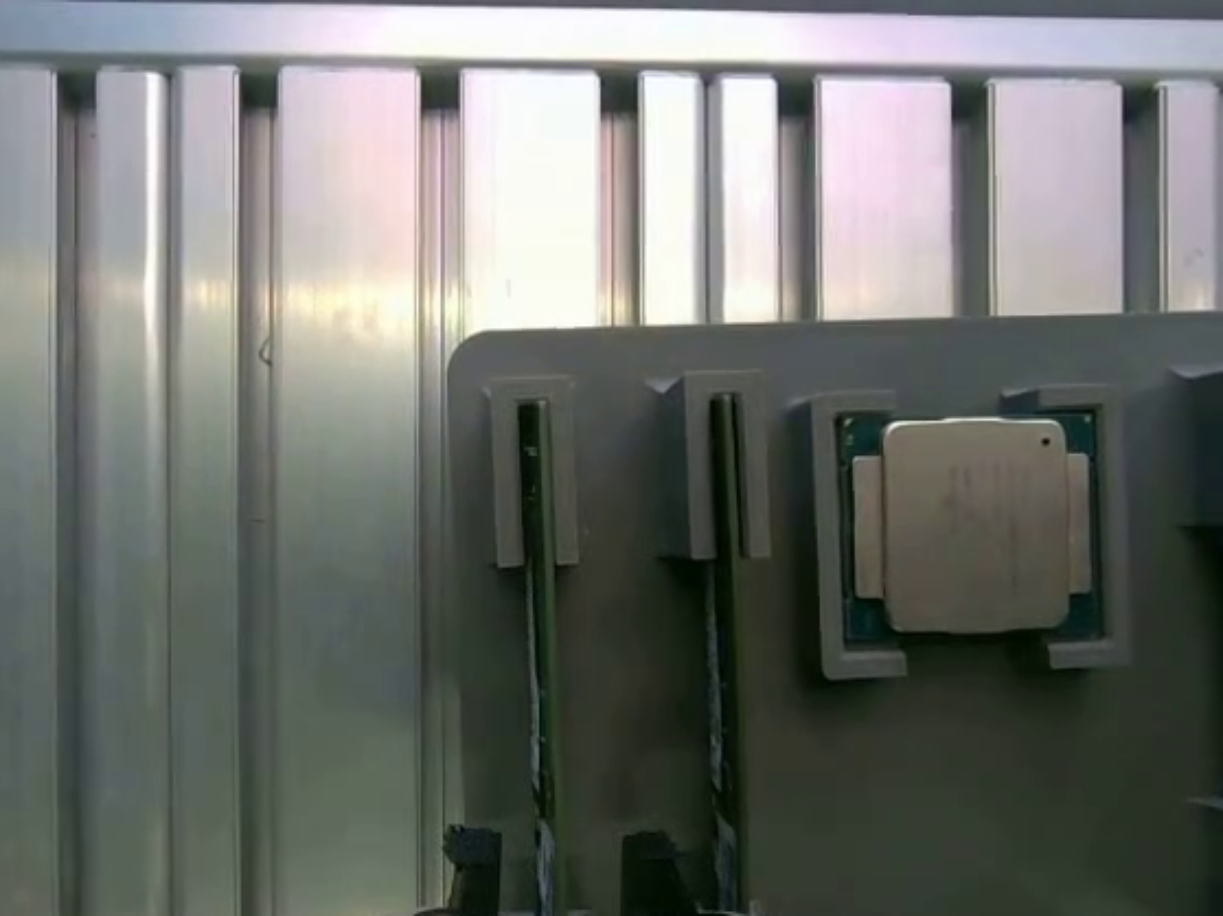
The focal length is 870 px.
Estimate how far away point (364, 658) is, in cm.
19.0
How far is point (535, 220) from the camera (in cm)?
19.1
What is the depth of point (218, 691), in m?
0.189
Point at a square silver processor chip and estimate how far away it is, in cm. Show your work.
Location: (976, 564)
Opposite edges: (973, 419), (978, 631)
Size in the image = sqrt((978 - 973)^2 + (631 - 419)^2) = 212 px
True size: about 4.3 cm
Depth = focal length * true size / size in the image = 870 * 4.3 / 212 = 17.6 cm
